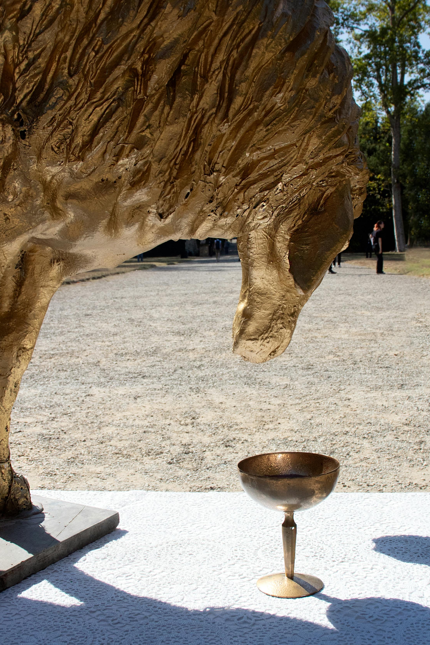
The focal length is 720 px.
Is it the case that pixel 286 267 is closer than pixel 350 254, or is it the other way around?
pixel 286 267

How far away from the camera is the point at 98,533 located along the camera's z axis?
2.48 meters

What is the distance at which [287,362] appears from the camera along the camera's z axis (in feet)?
24.5

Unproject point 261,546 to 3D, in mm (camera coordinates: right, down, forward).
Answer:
(154, 745, 2370)

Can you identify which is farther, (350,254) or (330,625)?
(350,254)

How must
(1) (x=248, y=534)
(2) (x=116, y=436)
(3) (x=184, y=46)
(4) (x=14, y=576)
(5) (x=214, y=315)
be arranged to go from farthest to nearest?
(5) (x=214, y=315) → (2) (x=116, y=436) → (1) (x=248, y=534) → (4) (x=14, y=576) → (3) (x=184, y=46)

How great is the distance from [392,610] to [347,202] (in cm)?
115

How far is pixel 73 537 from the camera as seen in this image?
235cm

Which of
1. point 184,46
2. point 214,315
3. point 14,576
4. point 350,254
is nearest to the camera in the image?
point 184,46

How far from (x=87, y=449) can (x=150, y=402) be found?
130 cm

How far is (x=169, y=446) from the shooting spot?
4.60 m

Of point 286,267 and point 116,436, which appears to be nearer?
point 286,267

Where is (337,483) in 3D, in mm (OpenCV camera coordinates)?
(609, 805, 3557)

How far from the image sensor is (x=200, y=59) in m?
1.71

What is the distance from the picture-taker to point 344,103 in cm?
190

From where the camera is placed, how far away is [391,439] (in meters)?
4.70

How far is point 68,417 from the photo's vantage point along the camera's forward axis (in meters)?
5.36

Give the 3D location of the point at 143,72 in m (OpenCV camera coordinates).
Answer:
(-0.17, -0.59, 1.69)

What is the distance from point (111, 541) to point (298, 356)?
543cm

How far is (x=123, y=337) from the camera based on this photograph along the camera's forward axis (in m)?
9.08

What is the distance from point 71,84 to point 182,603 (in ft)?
4.58

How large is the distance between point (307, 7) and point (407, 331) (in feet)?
25.8

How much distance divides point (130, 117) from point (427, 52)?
31228 mm
